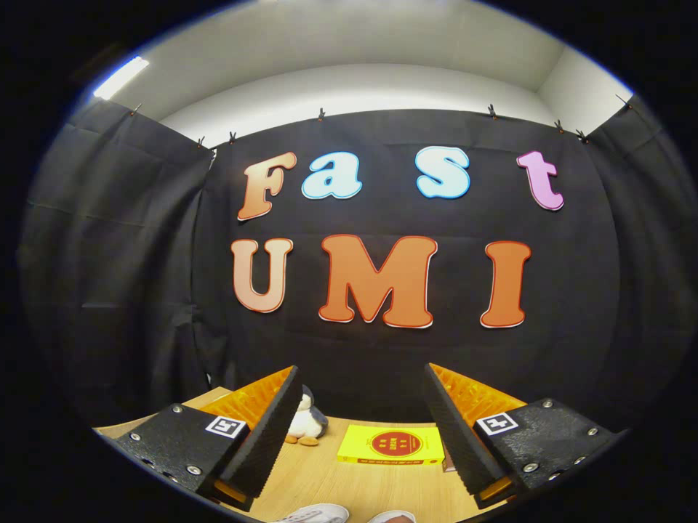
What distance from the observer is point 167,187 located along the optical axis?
92.1 cm

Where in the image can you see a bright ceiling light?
(120,77)

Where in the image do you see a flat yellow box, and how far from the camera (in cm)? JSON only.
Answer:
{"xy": [390, 444], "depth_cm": 41.7}

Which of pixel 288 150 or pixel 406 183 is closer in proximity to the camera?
pixel 406 183

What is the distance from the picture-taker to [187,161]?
102.9 centimetres

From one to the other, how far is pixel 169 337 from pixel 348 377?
2.856ft

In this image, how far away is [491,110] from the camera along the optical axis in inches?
25.89

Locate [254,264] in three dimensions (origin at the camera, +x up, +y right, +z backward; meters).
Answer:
(-0.012, -0.387, -0.921)

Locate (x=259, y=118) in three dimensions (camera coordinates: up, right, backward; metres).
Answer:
(1.000, -0.552, -1.129)

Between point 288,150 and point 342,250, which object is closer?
point 342,250

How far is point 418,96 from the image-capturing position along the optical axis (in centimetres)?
81.4

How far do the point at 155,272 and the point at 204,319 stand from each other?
36.0 centimetres

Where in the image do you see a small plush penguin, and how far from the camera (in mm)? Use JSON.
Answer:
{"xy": [307, 423], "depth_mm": 468}

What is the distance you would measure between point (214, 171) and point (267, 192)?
54.5 cm

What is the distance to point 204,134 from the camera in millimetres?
1308

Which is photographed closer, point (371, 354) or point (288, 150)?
point (371, 354)

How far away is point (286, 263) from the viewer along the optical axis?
864 millimetres

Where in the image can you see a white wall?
[354, 80]

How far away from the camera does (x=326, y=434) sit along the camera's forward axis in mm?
510

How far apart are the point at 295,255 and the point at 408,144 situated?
62.6 cm

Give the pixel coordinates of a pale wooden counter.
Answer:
(325, 483)

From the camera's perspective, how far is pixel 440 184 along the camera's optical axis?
703mm

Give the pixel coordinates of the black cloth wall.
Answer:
[129, 290]
